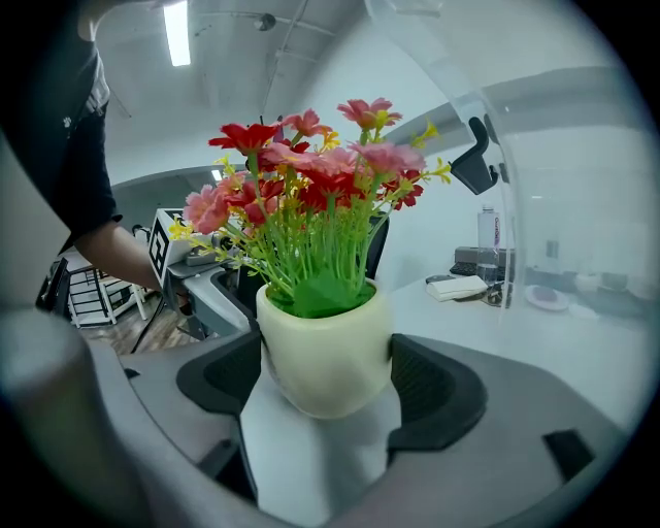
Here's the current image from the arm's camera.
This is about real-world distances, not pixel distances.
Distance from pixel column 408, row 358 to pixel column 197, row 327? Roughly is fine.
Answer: About 22 centimeters
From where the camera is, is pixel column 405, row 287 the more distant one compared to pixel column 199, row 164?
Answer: No
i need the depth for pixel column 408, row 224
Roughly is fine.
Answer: About 91 centimeters
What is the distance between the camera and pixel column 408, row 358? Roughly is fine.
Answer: About 6 centimeters
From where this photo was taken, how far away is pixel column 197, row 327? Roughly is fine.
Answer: About 15 centimeters
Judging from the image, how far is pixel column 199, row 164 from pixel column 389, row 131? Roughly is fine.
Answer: About 258 centimeters
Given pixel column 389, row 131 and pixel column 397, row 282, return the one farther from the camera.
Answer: Pixel column 397, row 282
